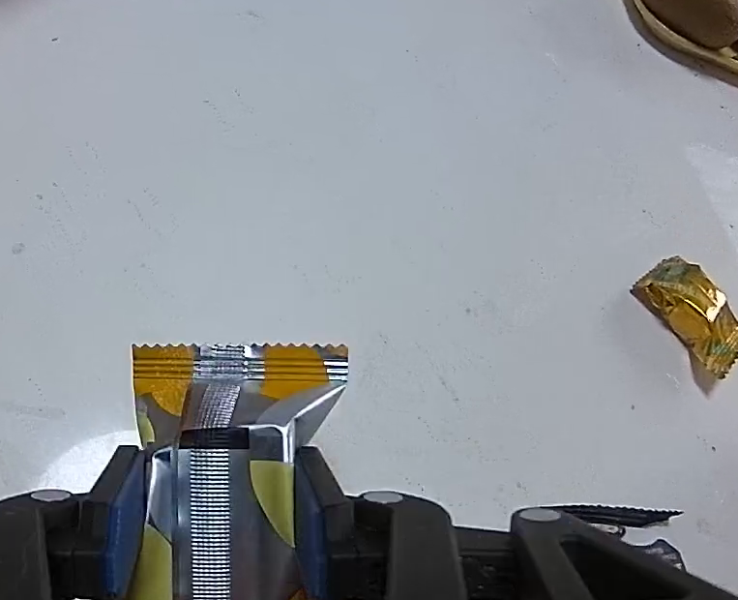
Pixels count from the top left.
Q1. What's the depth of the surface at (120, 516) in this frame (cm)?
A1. Roughly 10.6 cm

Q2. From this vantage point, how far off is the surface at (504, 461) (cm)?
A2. Roughly 23.0 cm

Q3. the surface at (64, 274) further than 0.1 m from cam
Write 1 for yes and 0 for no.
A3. 1

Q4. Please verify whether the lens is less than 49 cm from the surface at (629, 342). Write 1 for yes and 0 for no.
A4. 1

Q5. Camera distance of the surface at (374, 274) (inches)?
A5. Roughly 9.9 in

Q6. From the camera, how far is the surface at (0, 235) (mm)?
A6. Roughly 222 mm

